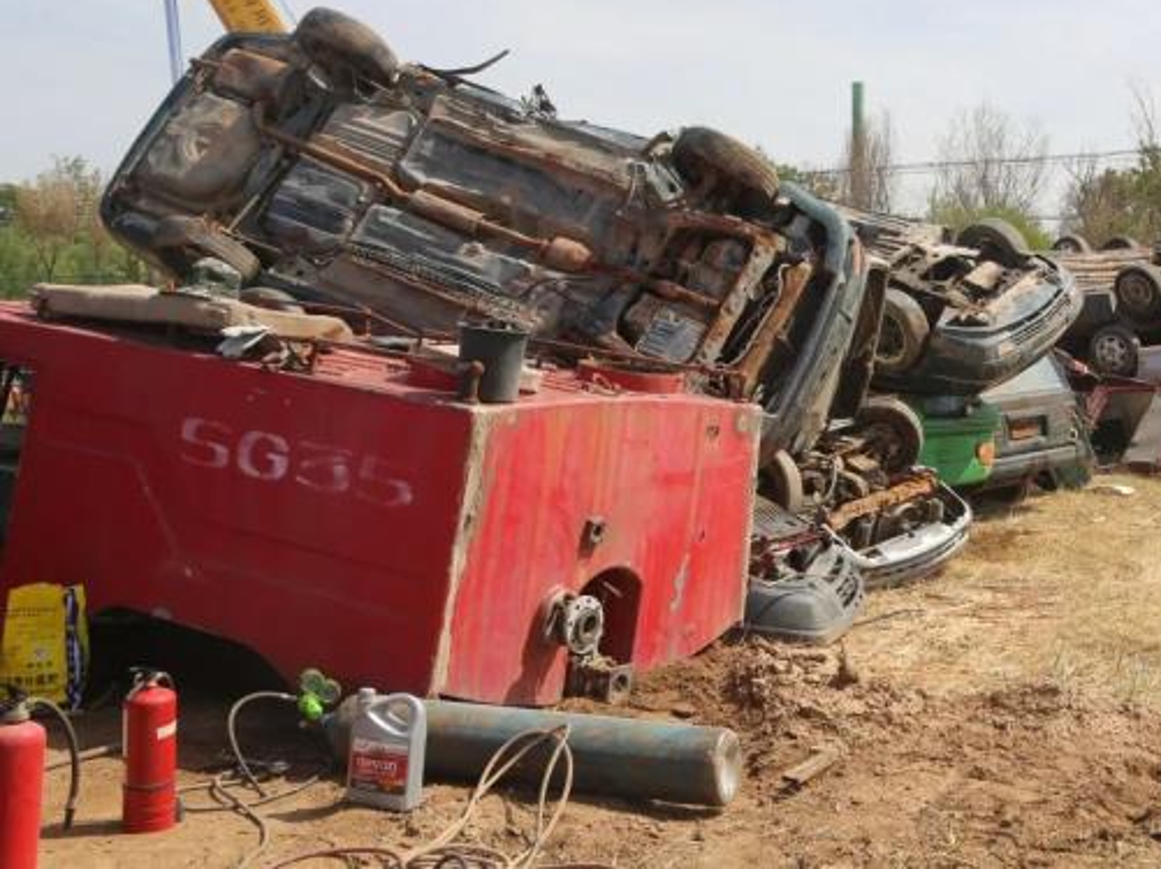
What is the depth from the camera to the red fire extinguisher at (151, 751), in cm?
349.2
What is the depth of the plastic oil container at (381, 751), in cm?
367.2
